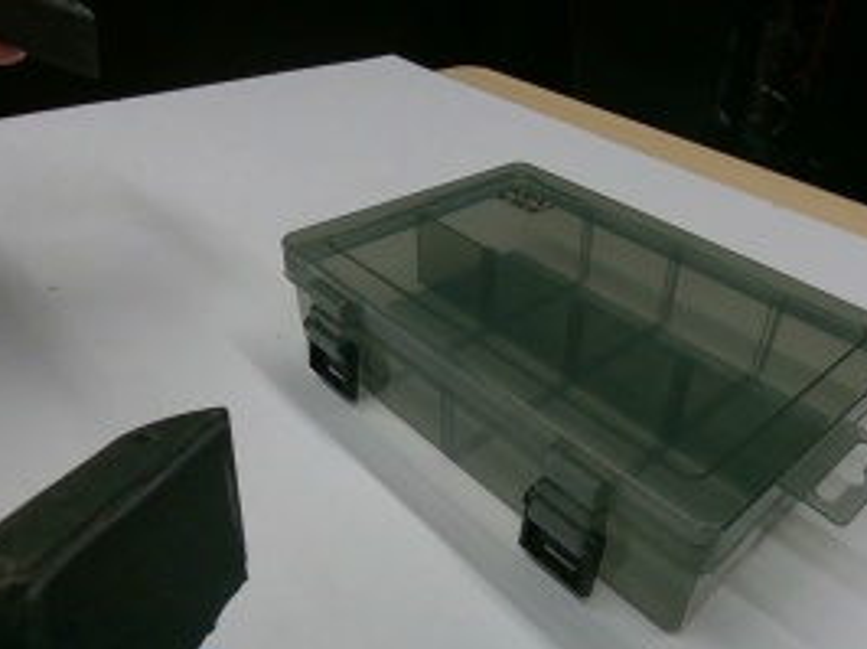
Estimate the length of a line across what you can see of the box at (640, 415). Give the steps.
Physical size: about 21.6 cm
Opposite edges: (283, 258), (856, 511)
Apparent size = sqrt((856 - 283)^2 + (511 - 258)^2) = 626 px
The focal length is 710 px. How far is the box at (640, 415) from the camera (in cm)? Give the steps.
Depth = focal length * physical size / apparent size = 710 * 21.6 / 626 = 24.5 cm
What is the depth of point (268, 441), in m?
0.253
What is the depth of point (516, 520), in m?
0.231
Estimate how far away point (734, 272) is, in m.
0.282
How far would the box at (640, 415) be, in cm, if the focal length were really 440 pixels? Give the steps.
Depth = focal length * physical size / apparent size = 440 * 21.6 / 626 = 15.2 cm
